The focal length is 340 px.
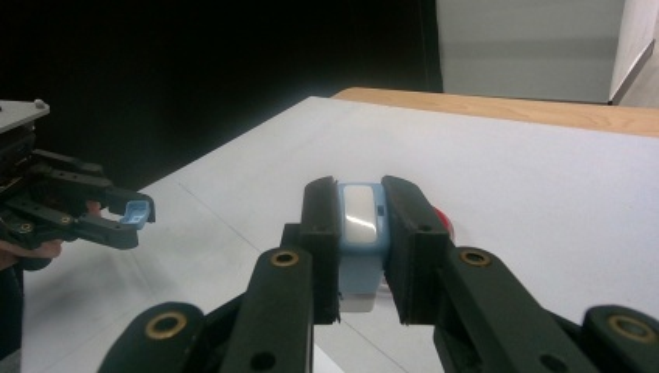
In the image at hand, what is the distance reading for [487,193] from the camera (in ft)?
0.96

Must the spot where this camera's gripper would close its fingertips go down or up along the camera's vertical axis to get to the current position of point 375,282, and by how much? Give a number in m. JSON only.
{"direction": "down", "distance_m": 0.021}

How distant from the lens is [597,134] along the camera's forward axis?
317 mm

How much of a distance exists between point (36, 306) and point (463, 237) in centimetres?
40.6

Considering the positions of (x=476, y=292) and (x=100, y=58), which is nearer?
(x=476, y=292)

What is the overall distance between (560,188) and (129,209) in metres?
0.35

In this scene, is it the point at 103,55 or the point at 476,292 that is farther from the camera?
the point at 103,55

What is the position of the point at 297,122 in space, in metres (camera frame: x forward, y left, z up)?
(0.552, 0.051, 0.104)

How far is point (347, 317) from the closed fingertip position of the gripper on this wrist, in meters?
0.14

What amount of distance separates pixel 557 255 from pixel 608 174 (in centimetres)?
10.4

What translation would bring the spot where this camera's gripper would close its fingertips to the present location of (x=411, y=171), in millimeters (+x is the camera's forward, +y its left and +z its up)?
(238, -77, 21)

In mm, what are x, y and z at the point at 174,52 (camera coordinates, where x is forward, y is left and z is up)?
(555, 254, 221)

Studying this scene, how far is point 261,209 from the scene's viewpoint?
0.37m

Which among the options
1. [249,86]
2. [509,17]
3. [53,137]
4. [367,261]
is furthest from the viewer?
[509,17]

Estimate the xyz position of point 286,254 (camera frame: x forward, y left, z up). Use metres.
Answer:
(0.072, 0.009, -0.015)

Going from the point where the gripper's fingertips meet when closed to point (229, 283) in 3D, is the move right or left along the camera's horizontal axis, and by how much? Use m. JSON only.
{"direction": "left", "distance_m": 0.094}

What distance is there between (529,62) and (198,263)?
5.363ft

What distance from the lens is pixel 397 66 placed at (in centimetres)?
112.4

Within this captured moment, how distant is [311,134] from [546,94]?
1444mm

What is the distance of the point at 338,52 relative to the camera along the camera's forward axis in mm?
851

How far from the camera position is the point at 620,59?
1.33 meters

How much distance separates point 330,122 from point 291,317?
0.48m

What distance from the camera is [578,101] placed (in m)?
1.44

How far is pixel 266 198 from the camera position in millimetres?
387

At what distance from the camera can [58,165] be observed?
0.28 meters

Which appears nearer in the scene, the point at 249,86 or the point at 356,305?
the point at 356,305

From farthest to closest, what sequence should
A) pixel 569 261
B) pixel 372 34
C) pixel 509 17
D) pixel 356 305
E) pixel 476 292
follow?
pixel 509 17 → pixel 372 34 → pixel 569 261 → pixel 356 305 → pixel 476 292
